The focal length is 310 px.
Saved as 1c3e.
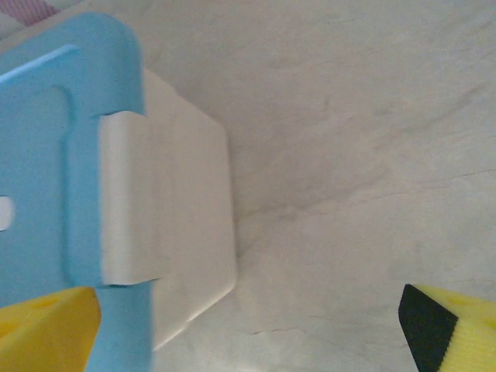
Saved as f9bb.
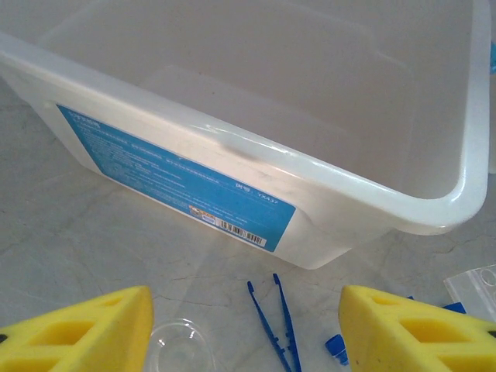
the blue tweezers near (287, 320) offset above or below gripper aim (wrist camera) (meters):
down 0.142
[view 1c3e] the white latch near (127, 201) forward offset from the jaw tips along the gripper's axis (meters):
0.075
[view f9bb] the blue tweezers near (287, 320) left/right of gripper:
right
